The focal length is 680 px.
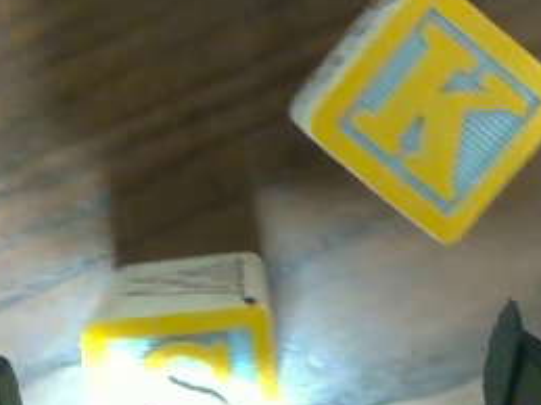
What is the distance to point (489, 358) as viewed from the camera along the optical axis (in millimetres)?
96

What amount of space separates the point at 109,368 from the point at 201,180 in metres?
0.041

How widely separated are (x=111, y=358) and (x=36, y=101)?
5.3 centimetres

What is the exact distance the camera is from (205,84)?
129 mm

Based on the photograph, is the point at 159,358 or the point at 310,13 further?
the point at 310,13

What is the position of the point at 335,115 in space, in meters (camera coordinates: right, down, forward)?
(0.010, -0.013, 0.101)

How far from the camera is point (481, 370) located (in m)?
0.143

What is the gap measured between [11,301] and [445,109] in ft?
0.300

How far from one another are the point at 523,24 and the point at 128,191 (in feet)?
0.271

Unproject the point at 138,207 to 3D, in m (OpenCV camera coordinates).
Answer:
(-0.026, 0.001, 0.133)

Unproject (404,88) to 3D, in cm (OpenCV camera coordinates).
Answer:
(2.0, -1.7, 10.1)

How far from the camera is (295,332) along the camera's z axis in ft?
0.457

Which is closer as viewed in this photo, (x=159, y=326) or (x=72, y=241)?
(x=159, y=326)

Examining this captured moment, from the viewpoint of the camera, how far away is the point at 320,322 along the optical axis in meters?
0.139

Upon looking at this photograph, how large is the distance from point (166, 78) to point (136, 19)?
0.040 ft

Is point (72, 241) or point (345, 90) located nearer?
point (345, 90)

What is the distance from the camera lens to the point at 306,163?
0.133 metres

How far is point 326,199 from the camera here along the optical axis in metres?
0.134

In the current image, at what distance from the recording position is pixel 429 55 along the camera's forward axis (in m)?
0.100

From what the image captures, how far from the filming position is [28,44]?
0.125 meters

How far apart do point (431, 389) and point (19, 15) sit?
0.110 meters
